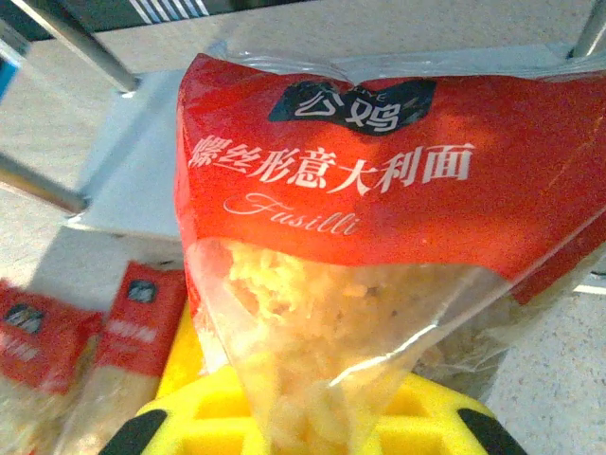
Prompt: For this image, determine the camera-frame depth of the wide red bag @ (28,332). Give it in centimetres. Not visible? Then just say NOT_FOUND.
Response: Roughly 39.3 centimeters.

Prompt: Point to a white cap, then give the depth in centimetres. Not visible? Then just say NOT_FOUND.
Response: NOT_FOUND

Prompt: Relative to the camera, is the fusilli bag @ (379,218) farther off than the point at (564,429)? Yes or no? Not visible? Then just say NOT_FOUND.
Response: No.

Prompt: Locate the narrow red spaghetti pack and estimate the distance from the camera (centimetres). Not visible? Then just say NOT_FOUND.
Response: (142,322), 35.8 centimeters

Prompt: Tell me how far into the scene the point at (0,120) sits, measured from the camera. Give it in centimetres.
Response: Roughly 62.1 centimeters.

